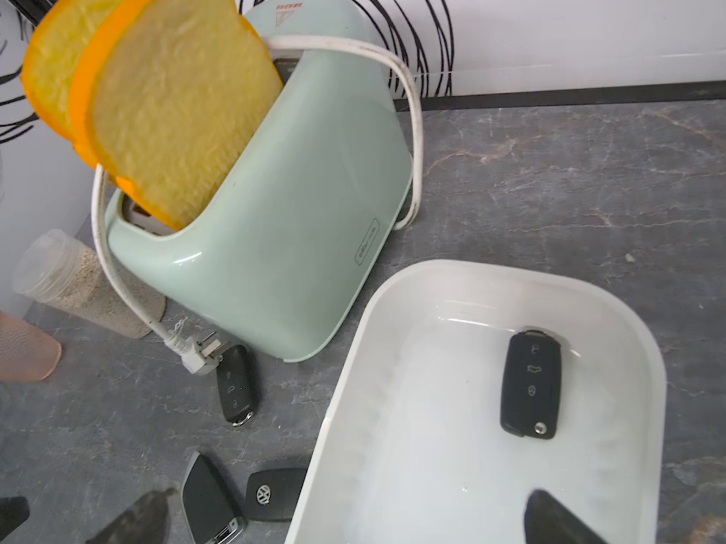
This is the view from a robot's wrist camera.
> Tell me how long the black car key at [529, 405] is, end to end. Tell me briefly.
6.6 centimetres or so.
